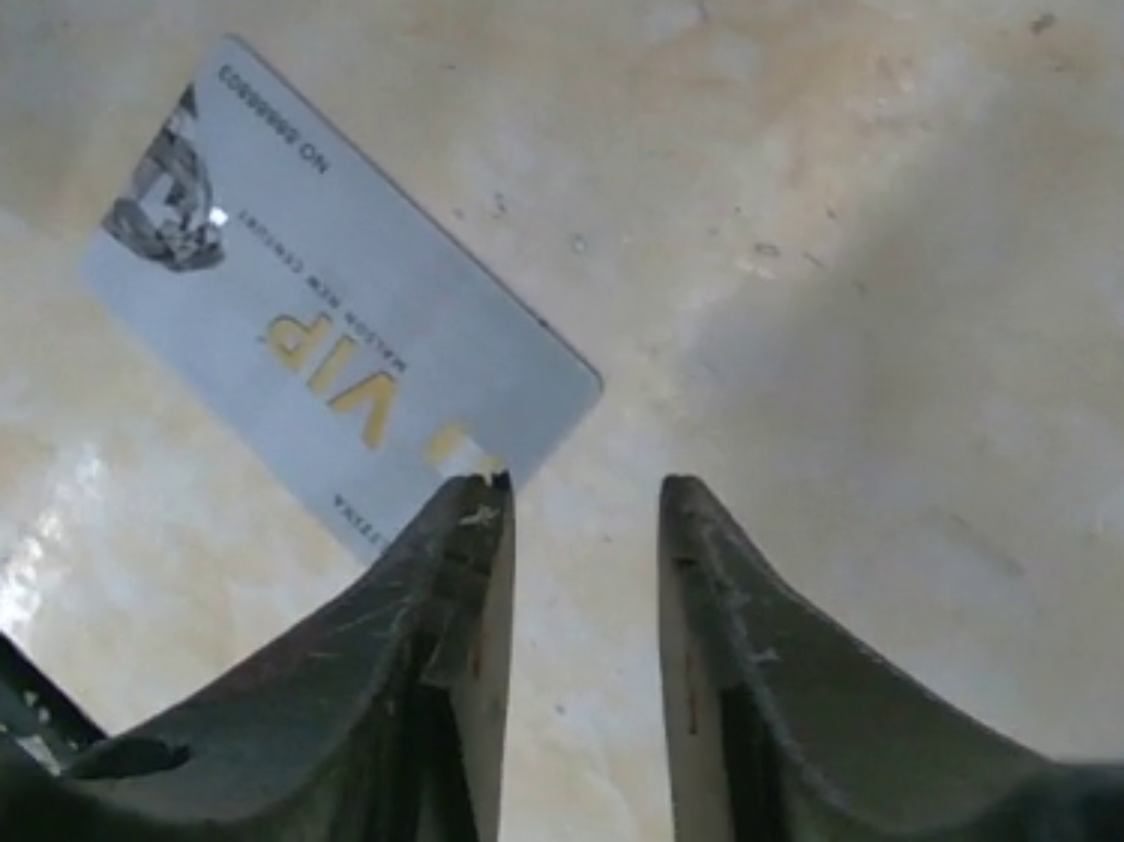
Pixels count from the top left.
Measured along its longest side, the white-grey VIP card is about 8 cm.
